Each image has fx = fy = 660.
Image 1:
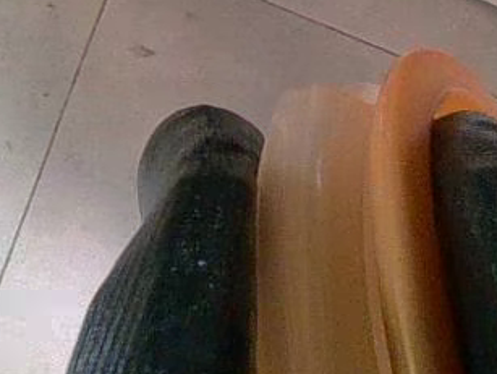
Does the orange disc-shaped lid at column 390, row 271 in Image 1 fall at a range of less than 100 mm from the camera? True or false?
true
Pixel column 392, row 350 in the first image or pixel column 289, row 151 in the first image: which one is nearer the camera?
pixel column 392, row 350 in the first image
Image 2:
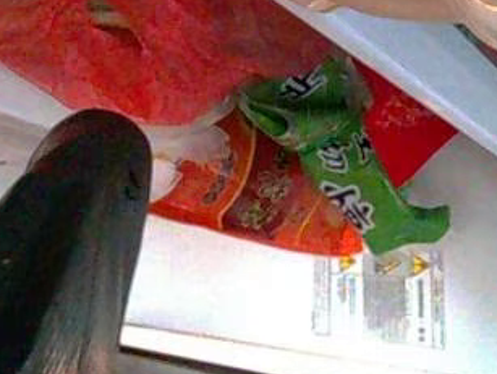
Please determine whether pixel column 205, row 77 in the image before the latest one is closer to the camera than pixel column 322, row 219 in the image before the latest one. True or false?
false
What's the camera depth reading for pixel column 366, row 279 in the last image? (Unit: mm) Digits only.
514
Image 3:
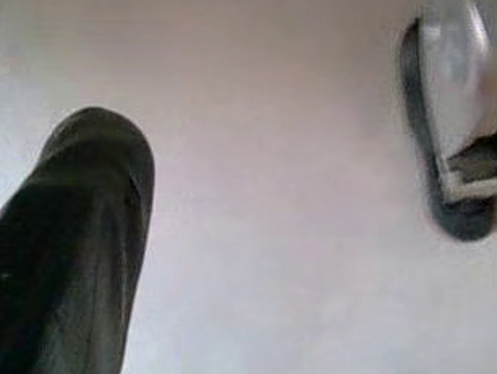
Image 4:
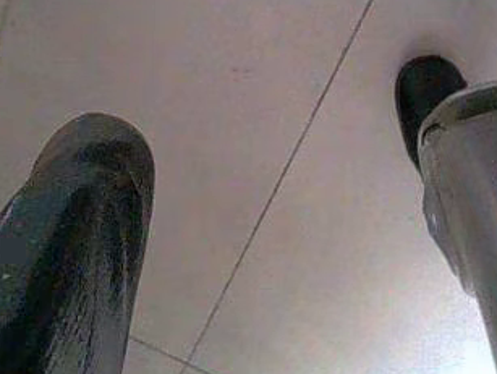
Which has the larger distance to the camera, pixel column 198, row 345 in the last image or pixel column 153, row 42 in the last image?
pixel column 198, row 345 in the last image
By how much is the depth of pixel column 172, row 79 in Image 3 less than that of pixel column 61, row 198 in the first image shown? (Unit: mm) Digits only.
130
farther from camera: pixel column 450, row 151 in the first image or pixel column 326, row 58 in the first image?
pixel column 326, row 58 in the first image
